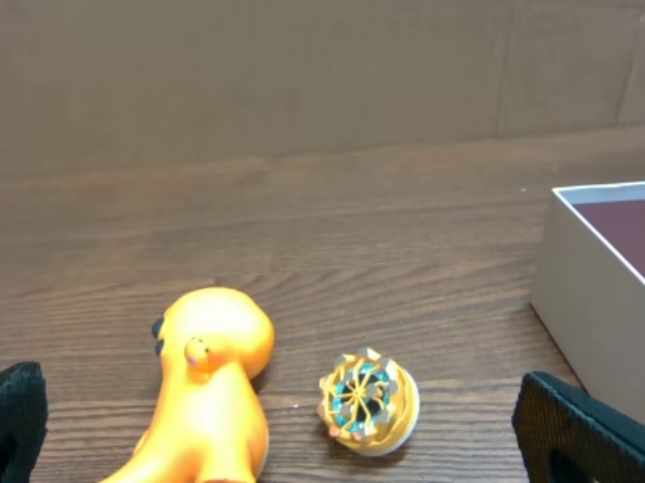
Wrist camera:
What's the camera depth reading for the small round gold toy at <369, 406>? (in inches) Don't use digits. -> ten inches
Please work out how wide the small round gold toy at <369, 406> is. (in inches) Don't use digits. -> two inches
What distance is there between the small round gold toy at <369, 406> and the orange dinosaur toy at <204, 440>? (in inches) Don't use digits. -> three inches
